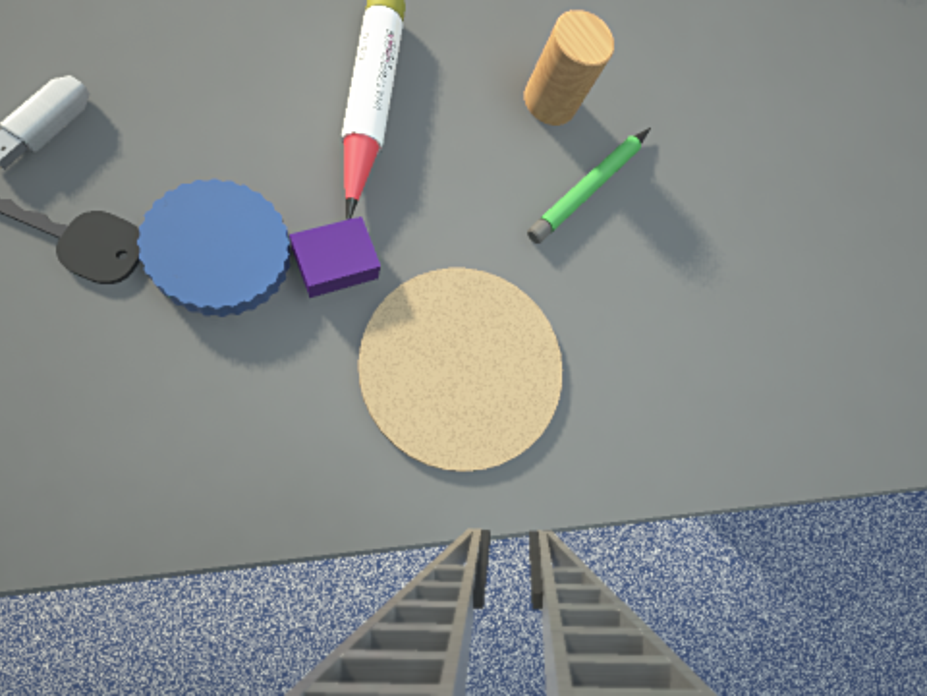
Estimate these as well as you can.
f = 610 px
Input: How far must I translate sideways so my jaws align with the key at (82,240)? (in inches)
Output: Looks like 6.5 in to the left.
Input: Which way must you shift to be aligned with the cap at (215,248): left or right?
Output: Looks like left.
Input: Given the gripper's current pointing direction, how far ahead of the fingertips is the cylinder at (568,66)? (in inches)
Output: 5.3 in forward.
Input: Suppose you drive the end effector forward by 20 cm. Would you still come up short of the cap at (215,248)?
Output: No.
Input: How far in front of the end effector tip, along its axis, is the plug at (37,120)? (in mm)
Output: It's 91 mm.
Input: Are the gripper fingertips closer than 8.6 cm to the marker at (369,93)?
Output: No.
